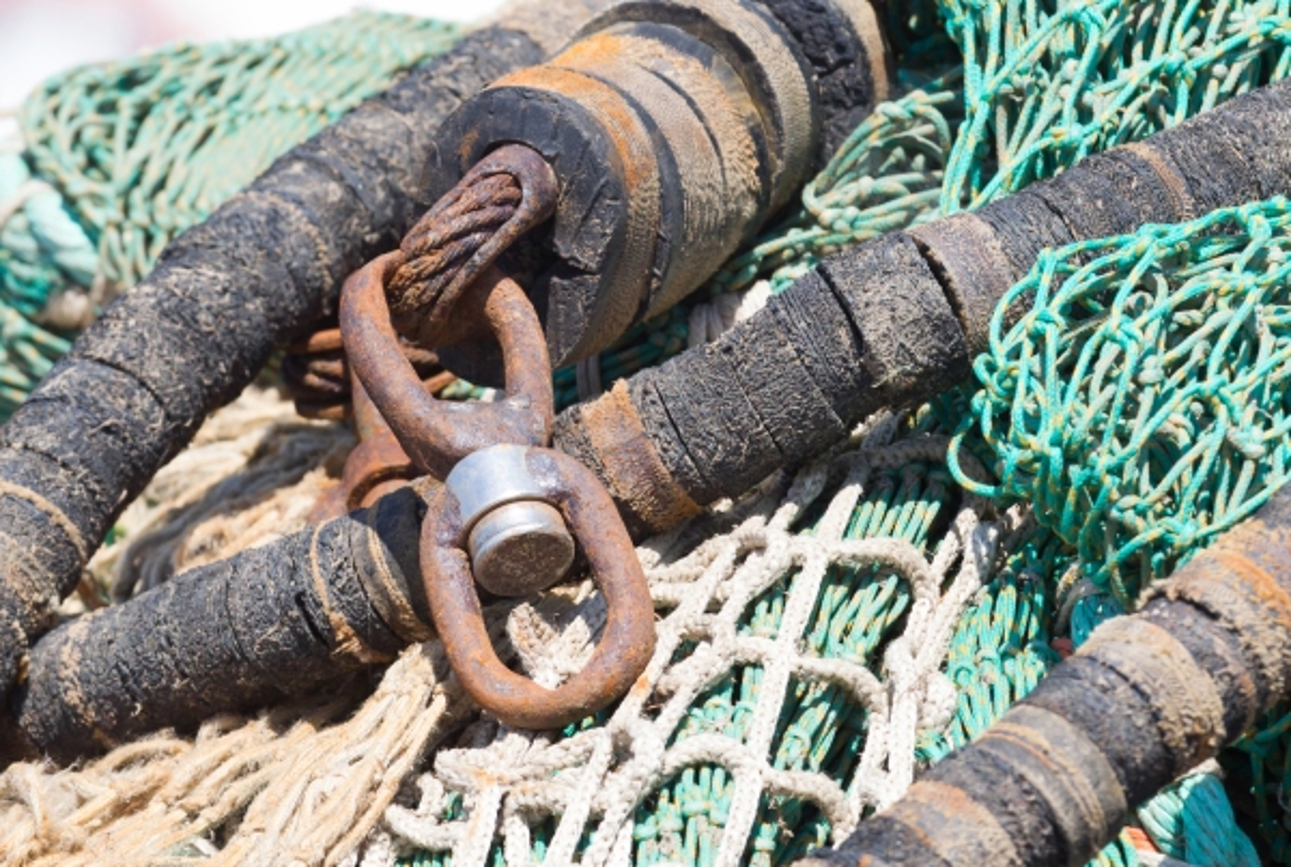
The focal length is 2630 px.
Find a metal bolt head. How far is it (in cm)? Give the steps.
Pixel: (521, 549)
Edge pixels: (472, 564), (569, 534)
Apparent size = sqrt((569 - 472)^2 + (564 - 534)^2) = 102 px
True size: about 4.0 cm
Depth = focal length * true size / apparent size = 2630 * 4.0 / 102 = 103.1 cm
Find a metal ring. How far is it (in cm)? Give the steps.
Pixel: (605, 571)
Edge pixels: (530, 450), (558, 726)
Apparent size = sqrt((558 - 530)^2 + (726 - 450)^2) = 277 px
True size: about 11.2 cm
Depth = focal length * true size / apparent size = 2630 * 11.2 / 277 = 106.3 cm
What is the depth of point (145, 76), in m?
1.584
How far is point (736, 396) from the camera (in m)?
1.136
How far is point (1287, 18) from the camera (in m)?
1.210
